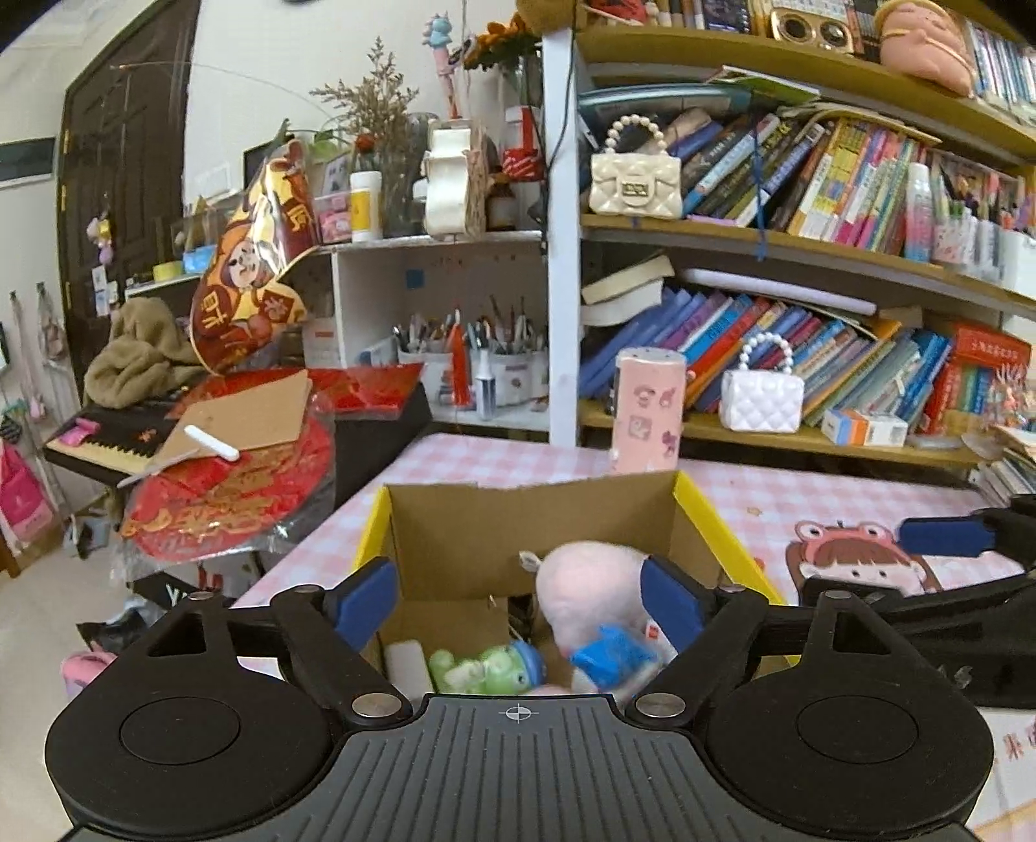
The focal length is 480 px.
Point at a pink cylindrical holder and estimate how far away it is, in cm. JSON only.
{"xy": [653, 375], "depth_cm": 52.7}
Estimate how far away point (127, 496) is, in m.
0.55
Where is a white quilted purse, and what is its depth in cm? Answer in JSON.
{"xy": [631, 182], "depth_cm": 55.1}
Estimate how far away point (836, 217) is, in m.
0.55
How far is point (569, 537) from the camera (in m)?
0.38
